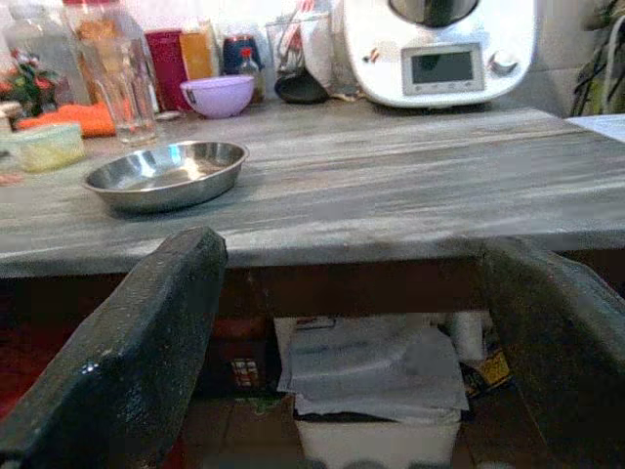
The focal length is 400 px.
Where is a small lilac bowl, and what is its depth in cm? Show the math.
Position in the image: (220, 97)
Edges: (187, 101), (252, 94)
Span in the image = sqrt((252 - 187)^2 + (101 - 94)^2) = 65 px
Real span ≈ 12.0 cm
Depth = focal length * real span / span in the image = 400 * 12.0 / 65 = 73.8 cm
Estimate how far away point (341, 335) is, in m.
0.83
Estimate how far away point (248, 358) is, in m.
1.00
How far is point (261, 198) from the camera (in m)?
0.36
